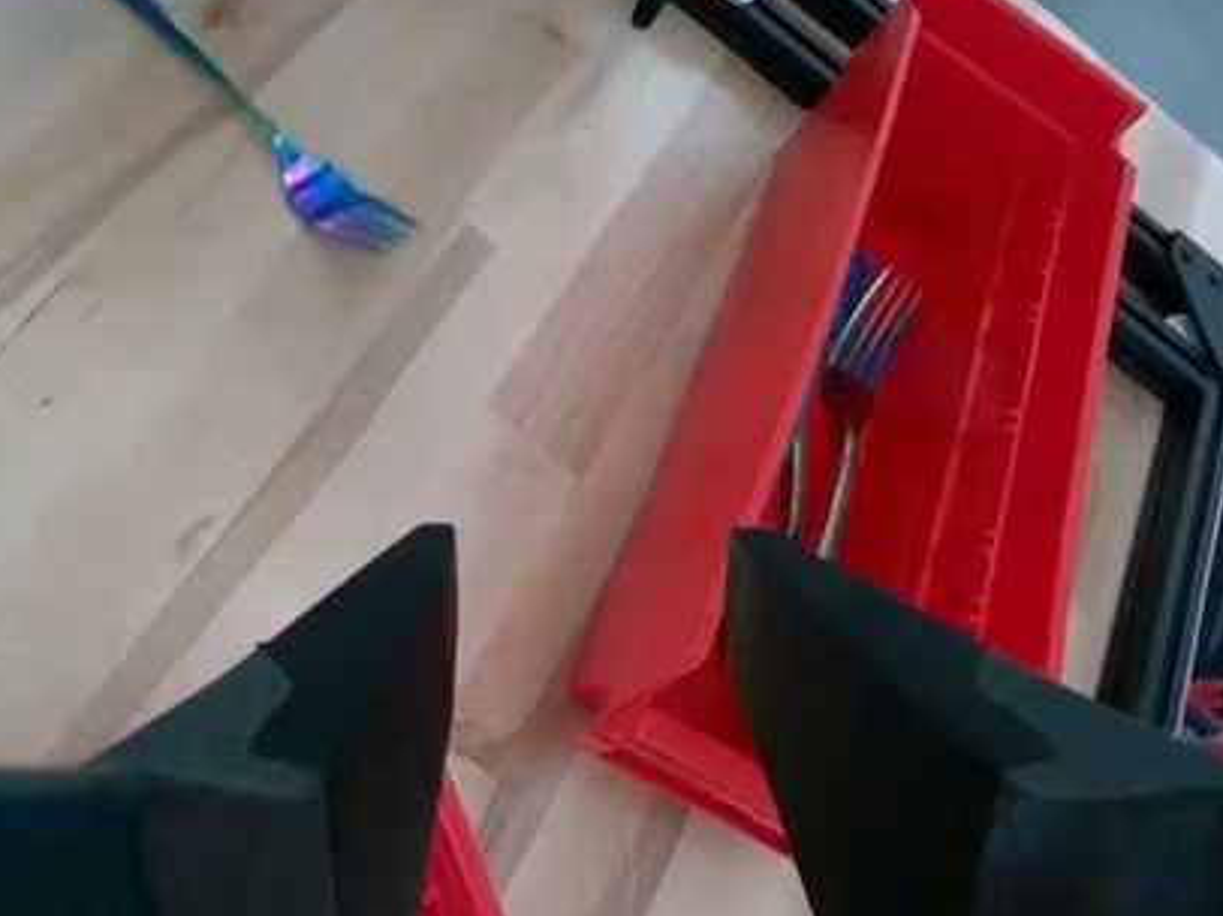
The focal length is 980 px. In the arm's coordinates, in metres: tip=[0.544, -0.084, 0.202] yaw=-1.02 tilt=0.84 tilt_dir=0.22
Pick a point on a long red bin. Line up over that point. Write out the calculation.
Long red bin: pixel (995, 224)
Going straight down, the gripper lands at: (305, 730)
Error right in the picture ≈ 0.259 m
Error up in the picture ≈ 0.206 m
Picture right, in the arm's axes = (cos(yaw), sin(yaw)) = (cos(-1.02), sin(-1.02)) = (0.523, -0.852)
Picture up, in the arm's axes = (-sin(yaw), cos(yaw)) = (0.852, 0.523)
Move = error right * picture right + error up * picture up = 0.259 * (0.523, -0.852) + 0.206 * (0.852, 0.523) = (0.311, -0.113) m
Target = tip + move = (0.544, -0.084) + (0.311, -0.113) = (0.855, -0.197) m
Length of the move = sqrt(0.311^2 + (-0.113)^2) = 0.331 m
Lined up before the move (within 0.02 m)? 0.331 >= 0.02, so no
